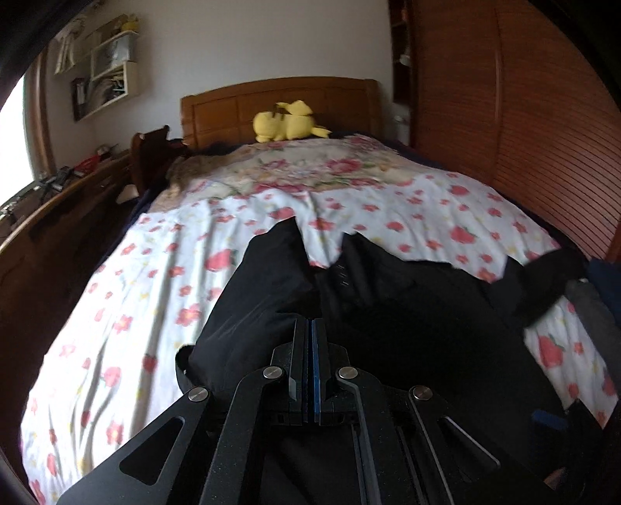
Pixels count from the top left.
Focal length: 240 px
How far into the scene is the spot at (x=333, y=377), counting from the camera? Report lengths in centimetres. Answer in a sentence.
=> The range from the camera to the spot at (x=333, y=377) is 7.5 cm.
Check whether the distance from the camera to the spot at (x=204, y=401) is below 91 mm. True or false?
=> True.
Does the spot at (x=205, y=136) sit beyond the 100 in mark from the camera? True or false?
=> False.
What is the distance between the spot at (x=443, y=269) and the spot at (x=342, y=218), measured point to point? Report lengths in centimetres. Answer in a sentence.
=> distance from the spot at (x=443, y=269) to the spot at (x=342, y=218) is roughly 19.3 cm
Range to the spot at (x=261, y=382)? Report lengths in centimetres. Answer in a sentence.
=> In this image, the depth of the spot at (x=261, y=382) is roughly 7.0 cm.
